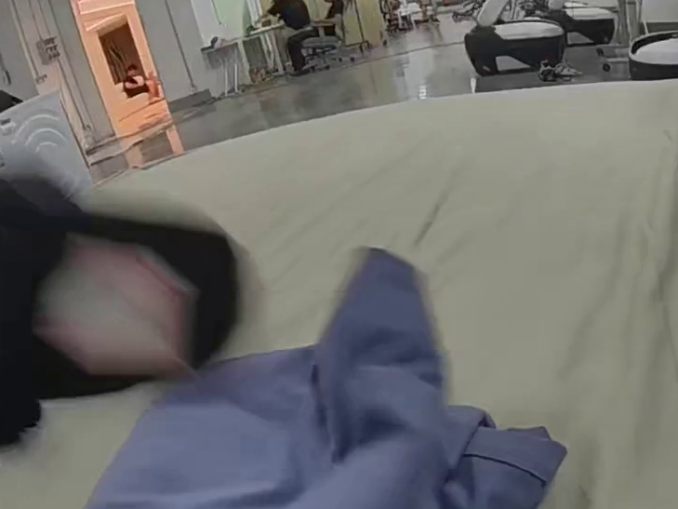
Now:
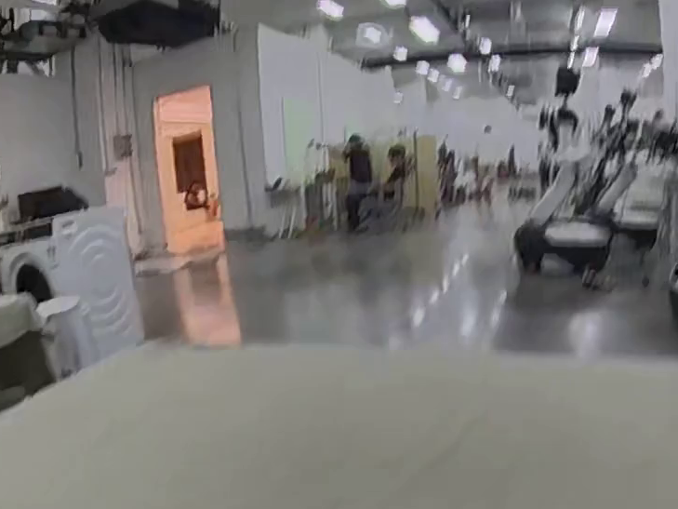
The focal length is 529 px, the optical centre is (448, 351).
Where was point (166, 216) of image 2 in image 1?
[106, 104]
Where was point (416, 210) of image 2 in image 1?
[362, 44]
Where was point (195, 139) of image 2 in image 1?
[121, 25]
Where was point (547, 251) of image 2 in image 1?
[500, 52]
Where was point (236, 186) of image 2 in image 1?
[172, 58]
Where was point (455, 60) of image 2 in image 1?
out of view
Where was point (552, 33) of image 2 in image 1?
out of view
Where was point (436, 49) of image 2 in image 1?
out of view
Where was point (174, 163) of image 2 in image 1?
[104, 54]
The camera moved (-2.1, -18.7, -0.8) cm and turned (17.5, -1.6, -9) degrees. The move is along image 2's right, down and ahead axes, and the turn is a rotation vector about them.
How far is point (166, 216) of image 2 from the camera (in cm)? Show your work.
Same point in image 1: (106, 104)
Lens distortion: too large to triangulate
Depth ≈ 716.7 cm
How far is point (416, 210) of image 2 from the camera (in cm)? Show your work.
Same point in image 1: (362, 44)
Lens distortion: too large to triangulate
Depth ≈ 756.2 cm
